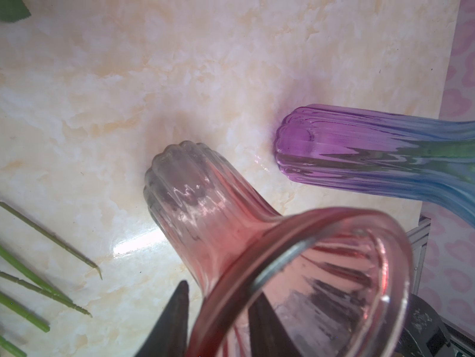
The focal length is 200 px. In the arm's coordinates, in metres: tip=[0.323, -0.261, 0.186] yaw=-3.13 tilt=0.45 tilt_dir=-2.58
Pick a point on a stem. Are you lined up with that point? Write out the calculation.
Stem: at (14, 305)
Where the gripper would land: (161, 189)
Error right in the image ≈ -0.164 m
Error up in the image ≈ -0.106 m
Image right, in the arm's axes = (cos(yaw), sin(yaw)) = (cos(-3.13), sin(-3.13)) = (-1.000, -0.012)
Image up, in the arm's axes = (-sin(yaw), cos(yaw)) = (0.012, -1.000)
Move = error right × image right + error up × image up = -0.164 × (-1.000, -0.012) + (-0.106) × (0.012, -1.000) = (0.163, 0.108) m
Goal = tip + move = (0.323, -0.261) + (0.163, 0.108) = (0.486, -0.153) m
Length of the move = √(0.163² + 0.108²) = 0.196 m
Lined up (within 0.02 m)? 0.196 ≥ 0.02, so no
